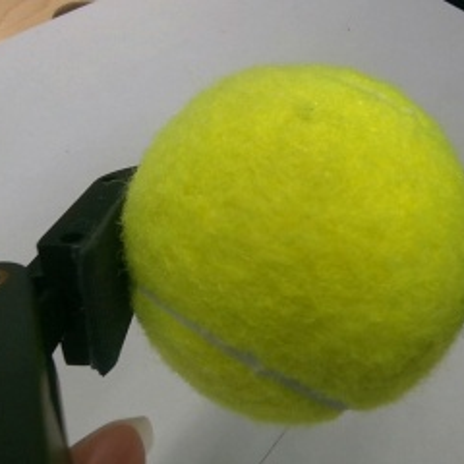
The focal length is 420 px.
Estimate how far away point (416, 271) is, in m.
0.07
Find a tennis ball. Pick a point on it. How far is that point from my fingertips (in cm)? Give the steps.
Where the fingertips would meet: pixel (279, 213), depth ≈ 10.8 cm
Tennis ball: pixel (302, 217), depth ≈ 6.6 cm
Forward = object depth − fingertip depth = 6.6 − 10.8 = -4.2 cm
Right of the fingertips ≈ 0.2 cm
Down from the fingertips ≈ 0.2 cm
Distance = √(forward² + right² + down²) = √((-4.2)² + 0.2² + 0.2²) = 4.2 cm
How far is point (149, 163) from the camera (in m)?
0.08
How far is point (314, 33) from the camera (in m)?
0.34
